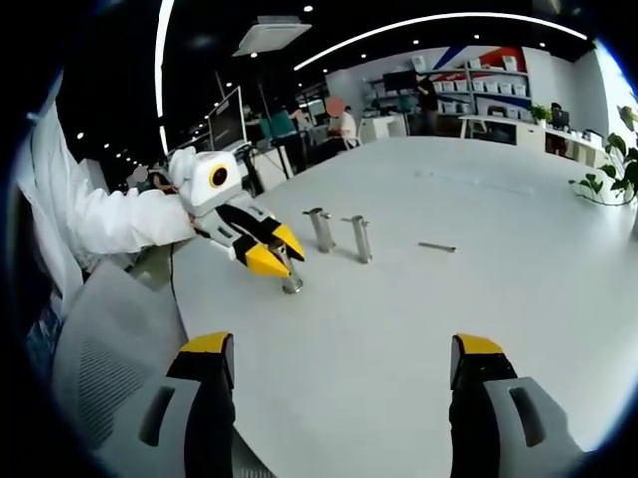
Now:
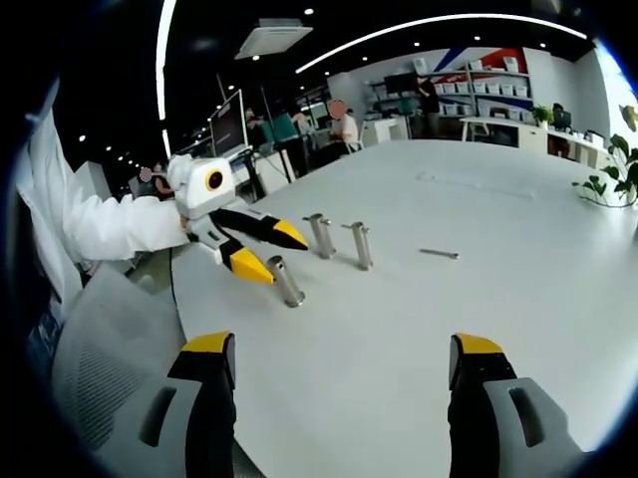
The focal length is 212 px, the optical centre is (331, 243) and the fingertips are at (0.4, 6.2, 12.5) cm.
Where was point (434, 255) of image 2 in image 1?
[432, 248]
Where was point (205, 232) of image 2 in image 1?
[216, 228]
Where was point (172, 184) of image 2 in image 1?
[176, 180]
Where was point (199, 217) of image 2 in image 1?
[206, 213]
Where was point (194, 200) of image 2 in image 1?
[199, 197]
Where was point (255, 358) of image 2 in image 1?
[256, 351]
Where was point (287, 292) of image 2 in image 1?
[288, 284]
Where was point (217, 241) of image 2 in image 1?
[230, 238]
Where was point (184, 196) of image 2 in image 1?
[189, 192]
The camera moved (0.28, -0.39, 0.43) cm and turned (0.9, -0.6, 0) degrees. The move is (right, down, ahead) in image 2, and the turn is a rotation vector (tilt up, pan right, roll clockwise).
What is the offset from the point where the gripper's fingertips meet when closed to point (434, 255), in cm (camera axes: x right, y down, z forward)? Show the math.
In image 1: (432, 248)
Lens distortion: small
Corrected for the turn = (432, 248) rotated by (-0.9, 0.6, 0) degrees = (435, 251)
Shift in y = 251 - 255 = -4 px, too small to triangulate
Depth by eye ≈ 25.2 cm
Right of the camera ≈ 13.2 cm
Down from the camera ≈ 1.5 cm
From the fingertips = (right, down, depth) - fingertips = (13.2, 1.5, 25.2) - (0.4, 6.2, 12.5) = (12.8, -4.7, 12.7) cm
Would the fingertips close on that exact spot? no
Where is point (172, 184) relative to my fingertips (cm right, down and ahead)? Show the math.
In image 1: (176, 180)
Lens distortion: too large to triangulate
Depth by eye ≈ 19.5 cm
Right of the camera ≈ -19.2 cm
Down from the camera ≈ -7.1 cm
From the fingertips = (right, down, depth) - fingertips = (-19.2, -7.1, 19.5) - (0.4, 6.2, 12.5) = (-19.6, -13.3, 7.0) cm
Would the fingertips close on that exact spot? no
